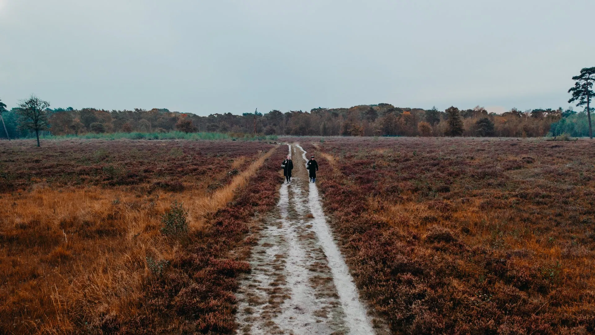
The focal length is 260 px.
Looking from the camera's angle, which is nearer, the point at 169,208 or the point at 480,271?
the point at 480,271

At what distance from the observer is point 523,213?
10.7 m

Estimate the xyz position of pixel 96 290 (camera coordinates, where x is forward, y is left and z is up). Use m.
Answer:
(5.45, 4.16, -2.54)

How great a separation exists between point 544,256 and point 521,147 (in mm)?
33720

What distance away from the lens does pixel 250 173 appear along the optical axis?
20688 mm

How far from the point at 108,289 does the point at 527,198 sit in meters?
16.7

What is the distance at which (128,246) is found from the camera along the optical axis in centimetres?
844

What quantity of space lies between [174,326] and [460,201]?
43.3 ft

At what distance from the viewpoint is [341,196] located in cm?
1364

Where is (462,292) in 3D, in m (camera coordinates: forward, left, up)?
(5.45, -3.43, -2.58)

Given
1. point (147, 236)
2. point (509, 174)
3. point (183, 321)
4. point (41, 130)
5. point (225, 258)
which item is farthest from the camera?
point (41, 130)

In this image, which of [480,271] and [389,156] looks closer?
[480,271]

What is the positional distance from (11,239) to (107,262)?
4970 mm

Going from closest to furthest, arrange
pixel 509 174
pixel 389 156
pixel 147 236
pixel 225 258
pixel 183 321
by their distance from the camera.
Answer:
pixel 183 321
pixel 225 258
pixel 147 236
pixel 509 174
pixel 389 156

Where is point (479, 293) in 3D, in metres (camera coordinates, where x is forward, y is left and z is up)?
(5.40, -3.74, -2.59)

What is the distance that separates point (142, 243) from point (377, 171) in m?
17.0

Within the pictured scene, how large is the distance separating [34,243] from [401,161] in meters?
25.7

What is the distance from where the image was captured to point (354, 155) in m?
31.2

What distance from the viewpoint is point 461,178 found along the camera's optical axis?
17.7 metres

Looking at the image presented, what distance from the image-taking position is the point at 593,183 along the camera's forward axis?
14109 mm

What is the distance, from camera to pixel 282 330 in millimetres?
4449

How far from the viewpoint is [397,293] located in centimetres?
544

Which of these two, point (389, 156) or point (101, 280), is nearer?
point (101, 280)
